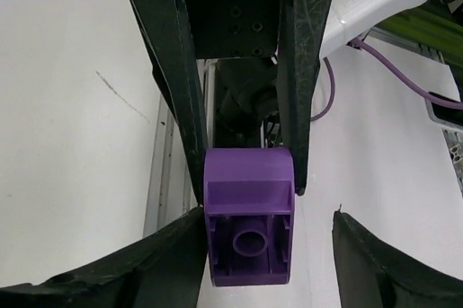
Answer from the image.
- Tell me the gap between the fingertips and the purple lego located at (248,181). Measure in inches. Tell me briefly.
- I'd put it at 1.2 inches.
